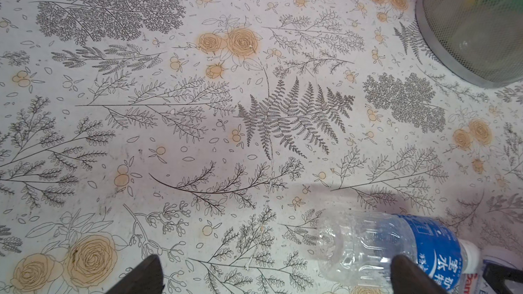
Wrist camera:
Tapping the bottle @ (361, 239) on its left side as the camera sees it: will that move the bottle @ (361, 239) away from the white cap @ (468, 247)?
No

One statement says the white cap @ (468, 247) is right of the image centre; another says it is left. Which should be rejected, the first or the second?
The second

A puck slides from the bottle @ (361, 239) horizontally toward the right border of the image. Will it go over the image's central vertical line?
No

